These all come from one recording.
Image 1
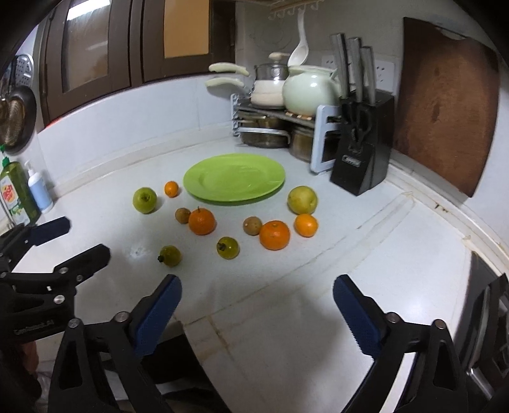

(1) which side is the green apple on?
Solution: Left
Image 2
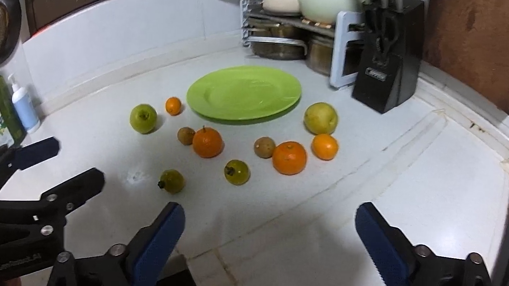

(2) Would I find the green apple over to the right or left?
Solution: Left
